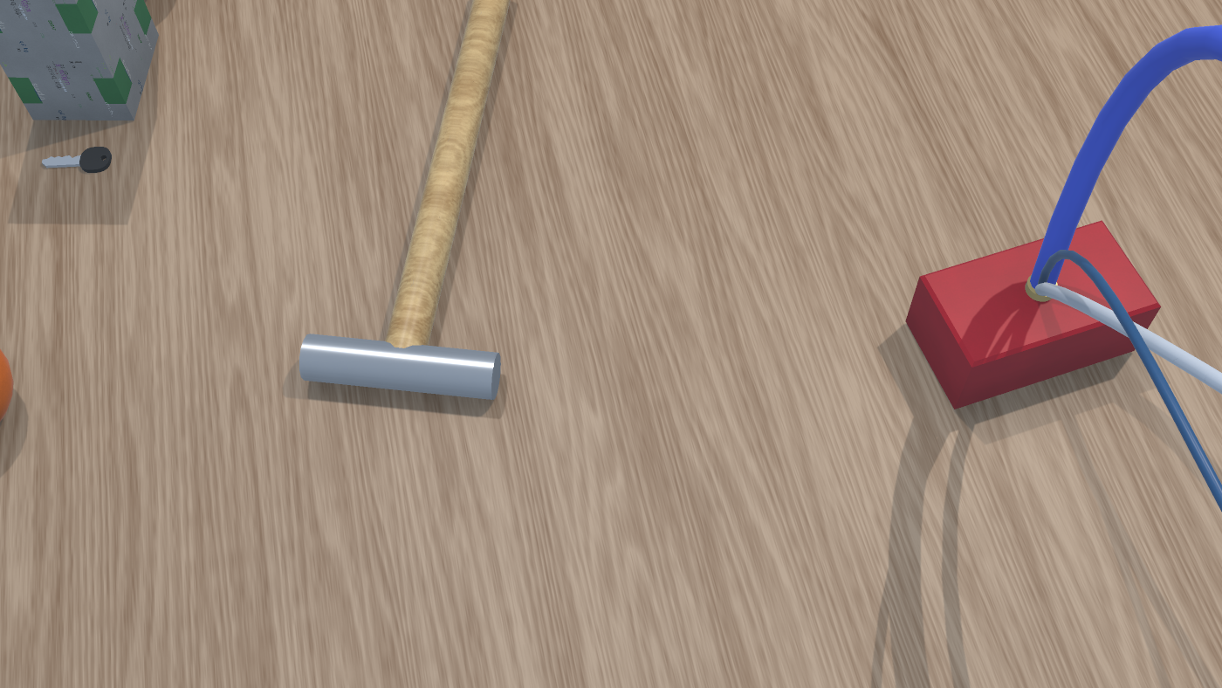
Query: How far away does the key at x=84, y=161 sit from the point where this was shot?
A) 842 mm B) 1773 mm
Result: A
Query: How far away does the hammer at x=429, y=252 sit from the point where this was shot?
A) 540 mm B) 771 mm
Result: B
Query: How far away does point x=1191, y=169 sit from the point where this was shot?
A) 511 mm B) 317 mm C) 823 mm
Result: C
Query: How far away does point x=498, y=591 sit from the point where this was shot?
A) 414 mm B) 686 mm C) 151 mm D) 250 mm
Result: B
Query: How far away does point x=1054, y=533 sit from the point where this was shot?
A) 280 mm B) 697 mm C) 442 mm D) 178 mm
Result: B
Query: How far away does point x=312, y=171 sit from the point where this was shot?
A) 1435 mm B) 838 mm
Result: B
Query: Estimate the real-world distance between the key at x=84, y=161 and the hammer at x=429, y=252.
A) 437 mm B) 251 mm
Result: B
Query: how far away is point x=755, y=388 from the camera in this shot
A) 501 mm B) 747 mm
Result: B
